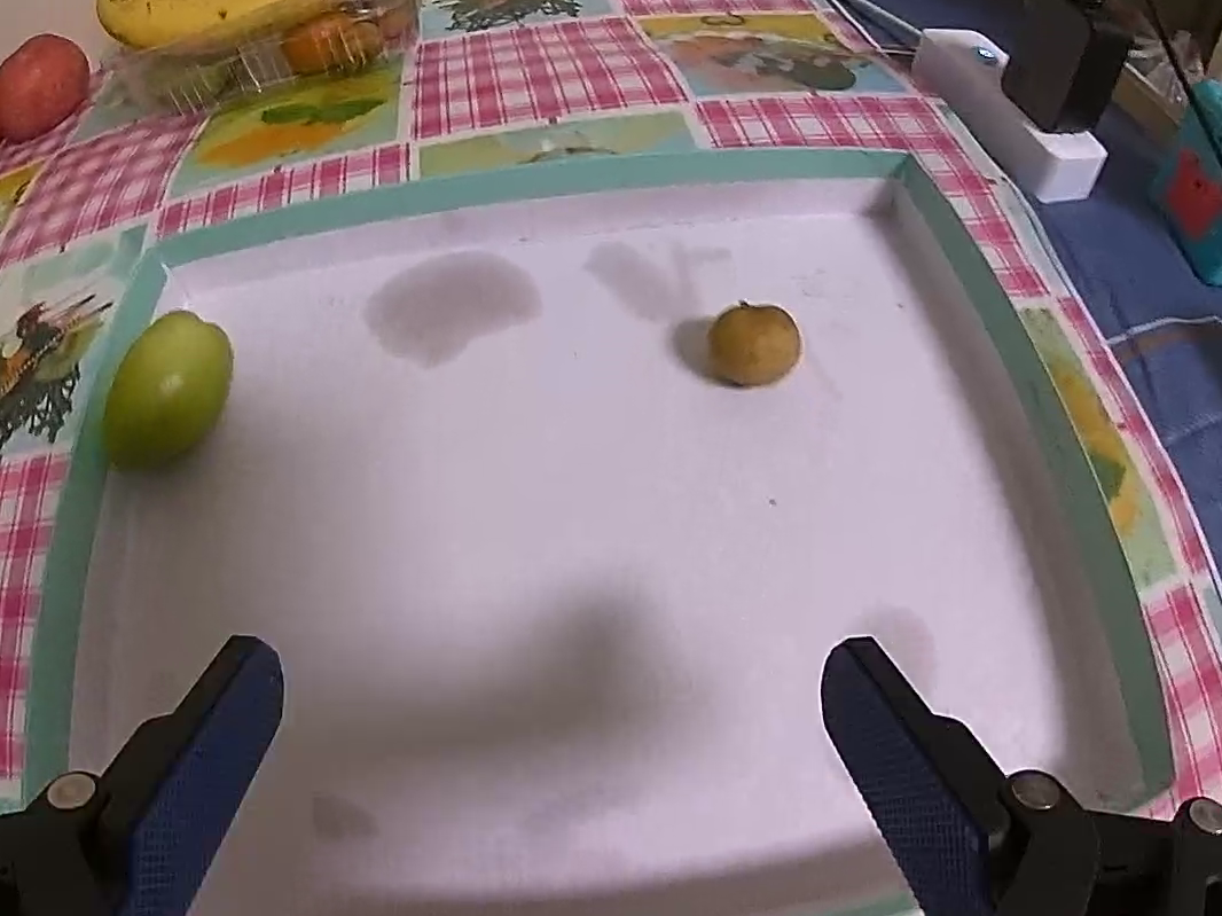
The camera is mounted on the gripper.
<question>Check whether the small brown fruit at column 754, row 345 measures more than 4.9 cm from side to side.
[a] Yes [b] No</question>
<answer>b</answer>
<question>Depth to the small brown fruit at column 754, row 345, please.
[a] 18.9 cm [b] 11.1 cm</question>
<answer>a</answer>
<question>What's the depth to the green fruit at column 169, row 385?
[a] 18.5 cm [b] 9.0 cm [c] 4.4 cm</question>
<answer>a</answer>
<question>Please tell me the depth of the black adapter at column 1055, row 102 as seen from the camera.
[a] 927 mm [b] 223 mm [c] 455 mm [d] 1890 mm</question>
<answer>b</answer>
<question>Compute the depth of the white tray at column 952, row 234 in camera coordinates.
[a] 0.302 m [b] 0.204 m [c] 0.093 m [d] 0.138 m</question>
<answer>b</answer>
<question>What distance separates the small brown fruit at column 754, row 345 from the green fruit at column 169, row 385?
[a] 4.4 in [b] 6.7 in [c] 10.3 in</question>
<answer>b</answer>
